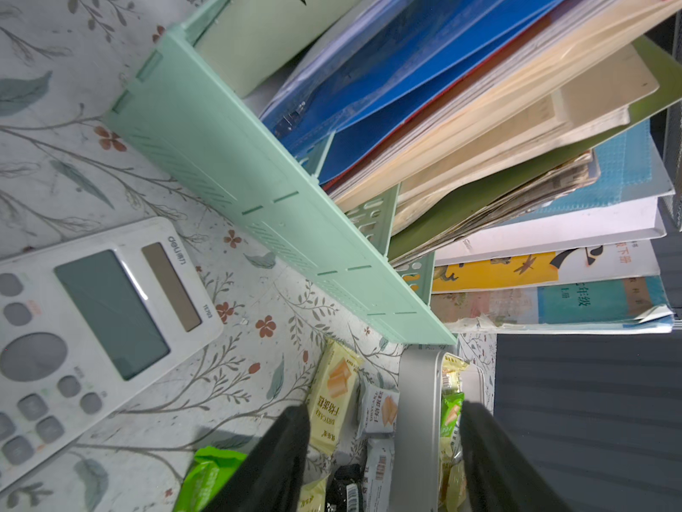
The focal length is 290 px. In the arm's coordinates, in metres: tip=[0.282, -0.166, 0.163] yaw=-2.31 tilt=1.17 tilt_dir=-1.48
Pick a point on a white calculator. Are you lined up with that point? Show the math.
White calculator: at (92, 311)
Spot straight below the gripper: (169, 385)
Error right in the image ≈ -0.045 m
Error up in the image ≈ 0.036 m
Image right, in the arm's axes = (cos(yaw), sin(yaw)) = (cos(-2.31), sin(-2.31)) = (-0.674, -0.739)
Image up, in the arm's axes = (-sin(yaw), cos(yaw)) = (0.739, -0.674)
Move = error right · image right + error up · image up = -0.045 · (-0.674, -0.739) + 0.036 · (0.739, -0.674) = (0.057, 0.009) m
New position = tip + move = (0.282, -0.166) + (0.057, 0.009) = (0.339, -0.157) m
Length of the move = √(0.057² + 0.009²) = 0.058 m
Lined up (within 0.02 m)? 0.058 ≥ 0.02, so no
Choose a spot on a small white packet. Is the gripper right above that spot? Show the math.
Small white packet: at (379, 400)
Spot straight below the gripper: (169, 385)
Error right in the image ≈ 0.195 m
Error up in the image ≈ -0.035 m
Image right, in the arm's axes = (cos(yaw), sin(yaw)) = (cos(-2.31), sin(-2.31)) = (-0.674, -0.739)
Image up, in the arm's axes = (-sin(yaw), cos(yaw)) = (0.739, -0.674)
Move = error right · image right + error up · image up = 0.195 · (-0.674, -0.739) + (-0.035) · (0.739, -0.674) = (-0.157, -0.121) m
New position = tip + move = (0.282, -0.166) + (-0.157, -0.121) = (0.125, -0.287) m
Length of the move = √((-0.157)² + (-0.121)²) = 0.198 m
Lined up (within 0.02 m)? 0.198 ≥ 0.02, so no
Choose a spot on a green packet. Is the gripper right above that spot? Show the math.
Green packet: at (451, 400)
Spot straight below the gripper: (169, 385)
Error right in the image ≈ 0.341 m
Error up in the image ≈ -0.053 m
Image right, in the arm's axes = (cos(yaw), sin(yaw)) = (cos(-2.31), sin(-2.31)) = (-0.674, -0.739)
Image up, in the arm's axes = (-sin(yaw), cos(yaw)) = (0.739, -0.674)
Move = error right · image right + error up · image up = 0.341 · (-0.674, -0.739) + (-0.053) · (0.739, -0.674) = (-0.269, -0.216) m
New position = tip + move = (0.282, -0.166) + (-0.269, -0.216) = (0.013, -0.382) m
Length of the move = √((-0.269)² + (-0.216)²) = 0.345 m
Lined up (within 0.02 m)? 0.345 ≥ 0.02, so no
